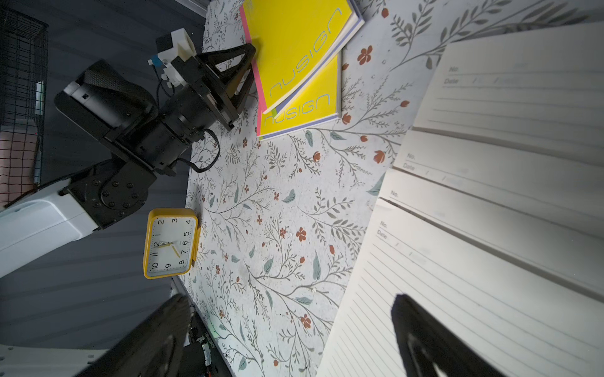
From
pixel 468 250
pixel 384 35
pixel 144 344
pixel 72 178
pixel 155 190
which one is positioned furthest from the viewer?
pixel 155 190

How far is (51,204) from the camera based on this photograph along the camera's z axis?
0.205 meters

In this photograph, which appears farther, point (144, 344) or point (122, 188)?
point (122, 188)

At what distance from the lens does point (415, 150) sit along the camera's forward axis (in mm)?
174

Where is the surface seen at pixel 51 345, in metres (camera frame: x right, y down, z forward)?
(-0.576, 0.360, 0.504)

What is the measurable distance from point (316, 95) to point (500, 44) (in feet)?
0.514

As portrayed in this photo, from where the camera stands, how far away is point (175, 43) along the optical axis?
0.936 feet

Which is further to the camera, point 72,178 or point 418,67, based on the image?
point 72,178

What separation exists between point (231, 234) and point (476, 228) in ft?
1.179

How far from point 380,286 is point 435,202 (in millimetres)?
84

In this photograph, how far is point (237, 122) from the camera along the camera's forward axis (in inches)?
16.11

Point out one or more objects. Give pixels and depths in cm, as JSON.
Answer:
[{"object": "yellow clock", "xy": [170, 243], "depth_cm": 48.8}]

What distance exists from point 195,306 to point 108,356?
53.5cm

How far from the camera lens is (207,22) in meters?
0.557

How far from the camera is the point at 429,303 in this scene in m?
0.161

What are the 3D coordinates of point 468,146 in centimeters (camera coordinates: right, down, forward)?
(12.4, -2.5, 14.8)

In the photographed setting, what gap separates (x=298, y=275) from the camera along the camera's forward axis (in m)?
0.270

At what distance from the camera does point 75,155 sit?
473 mm
